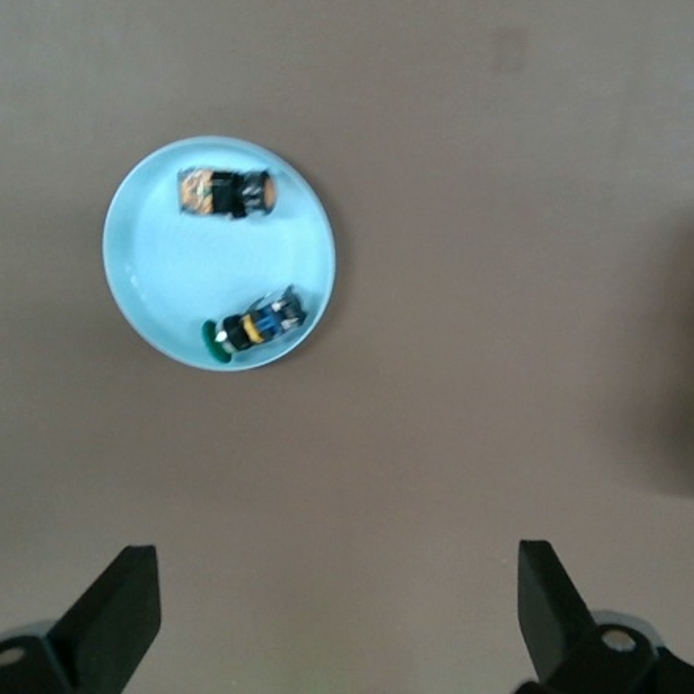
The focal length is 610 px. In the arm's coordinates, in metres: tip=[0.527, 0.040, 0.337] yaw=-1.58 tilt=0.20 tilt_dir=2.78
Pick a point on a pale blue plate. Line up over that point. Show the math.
Pale blue plate: at (181, 269)
Going straight down, the gripper lands at: (397, 284)
Gap right in the image ≈ -0.178 m
Gap up in the image ≈ 0.013 m
Image right, in the arm's axes = (cos(yaw), sin(yaw)) = (cos(-1.58), sin(-1.58)) = (-0.009, -1.000)
Image up, in the arm's axes = (-sin(yaw), cos(yaw)) = (1.000, -0.009)
Move = gap right × image right + gap up × image up = -0.178 × (-0.009, -1.000) + 0.013 × (1.000, -0.009) = (0.015, 0.178) m
Goal = tip + move = (0.527, 0.040) + (0.015, 0.178) = (0.542, 0.218) m
Length of the move = √(0.015² + 0.178²) = 0.179 m
Lined up to begin with (within 0.02 m)? 0.179 ≥ 0.02, so no
